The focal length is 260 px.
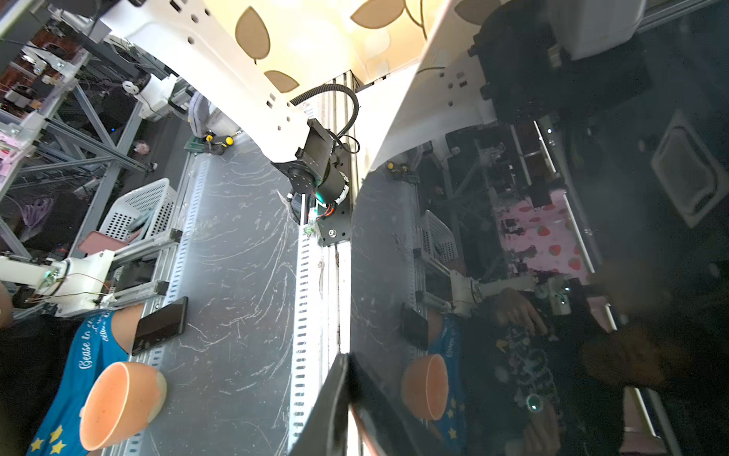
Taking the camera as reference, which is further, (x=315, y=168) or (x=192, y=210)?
(x=192, y=210)

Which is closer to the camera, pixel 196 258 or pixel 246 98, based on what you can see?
pixel 246 98

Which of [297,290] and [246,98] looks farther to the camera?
[297,290]

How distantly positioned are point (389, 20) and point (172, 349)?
0.776 meters

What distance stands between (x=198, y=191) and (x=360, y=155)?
1.650 feet

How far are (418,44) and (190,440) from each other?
0.840m

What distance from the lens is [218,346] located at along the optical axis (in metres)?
0.493

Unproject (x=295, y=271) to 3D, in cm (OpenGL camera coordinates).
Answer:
(-12.2, -7.2, -47.2)

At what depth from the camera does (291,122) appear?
13.43 inches

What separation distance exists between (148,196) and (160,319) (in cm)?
63.9

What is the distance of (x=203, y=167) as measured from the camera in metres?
0.759

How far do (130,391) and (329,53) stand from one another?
2.341 feet

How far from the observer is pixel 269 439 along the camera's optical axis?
389 mm

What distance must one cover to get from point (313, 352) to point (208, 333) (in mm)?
252

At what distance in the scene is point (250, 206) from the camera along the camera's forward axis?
1.959 ft

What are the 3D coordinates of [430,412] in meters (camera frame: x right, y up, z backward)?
(0.074, -0.191, -0.289)

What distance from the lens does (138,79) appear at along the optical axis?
104.0 cm

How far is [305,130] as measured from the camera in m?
0.362

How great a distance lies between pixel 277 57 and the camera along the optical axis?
22.97 inches

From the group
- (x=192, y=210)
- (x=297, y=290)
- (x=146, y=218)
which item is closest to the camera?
(x=297, y=290)

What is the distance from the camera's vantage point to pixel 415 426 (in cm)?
6.3

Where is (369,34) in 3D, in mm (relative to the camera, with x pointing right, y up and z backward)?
(12, 391, -549)

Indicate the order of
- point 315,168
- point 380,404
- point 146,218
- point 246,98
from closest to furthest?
point 380,404 → point 246,98 → point 315,168 → point 146,218
